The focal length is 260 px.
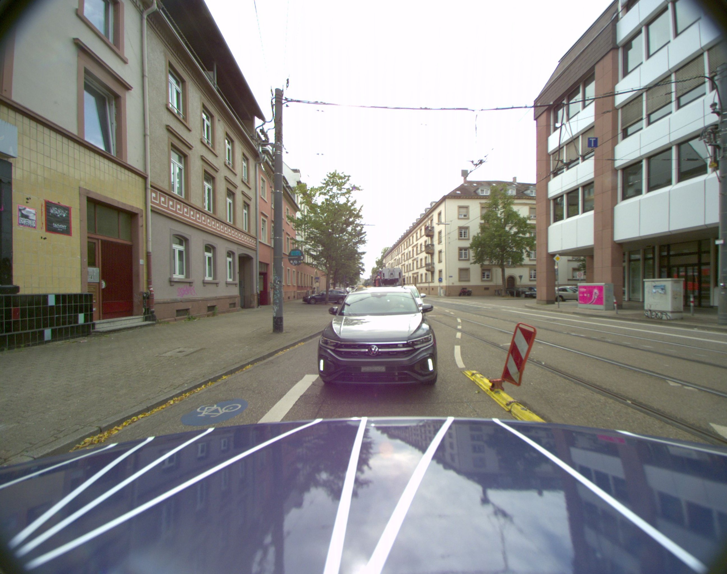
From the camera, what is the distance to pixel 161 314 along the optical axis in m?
9.30

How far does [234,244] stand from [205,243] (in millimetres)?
2993

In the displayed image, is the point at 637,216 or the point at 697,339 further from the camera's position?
the point at 637,216

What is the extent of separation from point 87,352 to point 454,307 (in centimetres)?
1863

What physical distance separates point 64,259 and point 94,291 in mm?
1264

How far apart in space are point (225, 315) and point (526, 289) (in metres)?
35.2

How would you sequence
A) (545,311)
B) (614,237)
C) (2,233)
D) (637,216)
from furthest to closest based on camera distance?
(545,311) > (614,237) > (637,216) > (2,233)

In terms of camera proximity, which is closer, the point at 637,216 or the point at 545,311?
the point at 637,216

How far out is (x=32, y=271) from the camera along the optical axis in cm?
565

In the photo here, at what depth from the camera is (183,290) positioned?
10.6 m

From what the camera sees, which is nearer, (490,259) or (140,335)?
(140,335)

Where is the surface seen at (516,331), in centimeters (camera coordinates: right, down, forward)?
(537, 148, 903)

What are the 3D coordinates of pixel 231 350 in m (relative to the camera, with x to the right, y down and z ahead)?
(-3.50, 1.58, 6.70)

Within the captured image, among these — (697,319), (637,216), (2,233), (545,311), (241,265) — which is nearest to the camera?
(2,233)

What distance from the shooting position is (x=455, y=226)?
38.6 m

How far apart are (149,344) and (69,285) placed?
229 centimetres

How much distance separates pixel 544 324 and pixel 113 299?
15.4m

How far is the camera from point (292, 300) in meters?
28.8

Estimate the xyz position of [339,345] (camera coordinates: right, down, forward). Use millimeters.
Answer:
(-353, 757, 3504)

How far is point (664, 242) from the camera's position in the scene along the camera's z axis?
45.0 feet

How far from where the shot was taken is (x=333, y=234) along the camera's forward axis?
25.3m

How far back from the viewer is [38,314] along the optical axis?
5675mm

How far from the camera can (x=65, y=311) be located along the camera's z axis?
6203 mm
